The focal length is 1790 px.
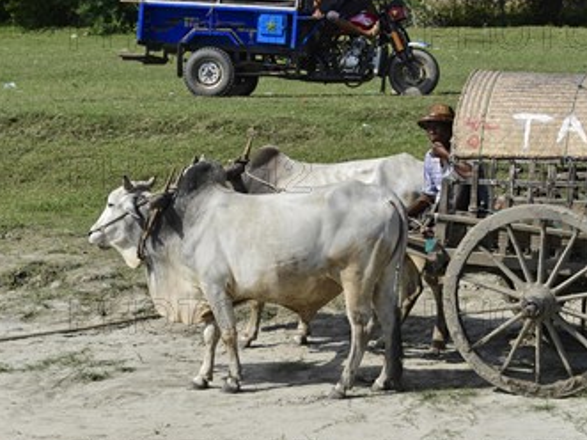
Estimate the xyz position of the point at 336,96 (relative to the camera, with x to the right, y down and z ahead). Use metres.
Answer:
(0.48, -1.39, 20.24)

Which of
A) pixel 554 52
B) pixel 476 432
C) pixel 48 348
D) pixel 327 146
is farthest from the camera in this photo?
pixel 554 52

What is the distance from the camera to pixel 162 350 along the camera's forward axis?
12.5 meters

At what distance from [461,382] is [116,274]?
141 inches

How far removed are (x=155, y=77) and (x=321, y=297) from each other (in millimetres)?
11868

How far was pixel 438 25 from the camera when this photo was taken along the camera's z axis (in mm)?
37734

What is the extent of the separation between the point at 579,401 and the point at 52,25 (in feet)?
86.9

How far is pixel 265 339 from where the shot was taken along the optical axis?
42.1 feet

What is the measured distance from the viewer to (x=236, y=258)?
11291 millimetres

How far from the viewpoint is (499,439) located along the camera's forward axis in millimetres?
10175

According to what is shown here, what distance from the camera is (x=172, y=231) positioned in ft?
38.1

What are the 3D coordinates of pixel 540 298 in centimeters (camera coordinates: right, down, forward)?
(150, 48, 1092)

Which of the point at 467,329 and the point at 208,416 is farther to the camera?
the point at 467,329

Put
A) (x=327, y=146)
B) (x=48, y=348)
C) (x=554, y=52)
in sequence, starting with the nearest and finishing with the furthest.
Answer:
(x=48, y=348) < (x=327, y=146) < (x=554, y=52)

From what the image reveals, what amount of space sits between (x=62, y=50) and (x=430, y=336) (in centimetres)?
1676

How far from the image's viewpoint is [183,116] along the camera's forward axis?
17947 mm

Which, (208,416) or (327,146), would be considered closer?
(208,416)

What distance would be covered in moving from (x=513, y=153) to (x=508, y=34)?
19.6 meters

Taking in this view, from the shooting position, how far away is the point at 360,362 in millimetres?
11405

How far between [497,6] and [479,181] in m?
30.1

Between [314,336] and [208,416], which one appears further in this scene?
[314,336]

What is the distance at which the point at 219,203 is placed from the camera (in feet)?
37.8

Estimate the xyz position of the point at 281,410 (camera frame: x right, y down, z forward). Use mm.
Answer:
(-75, 1151, 10820)
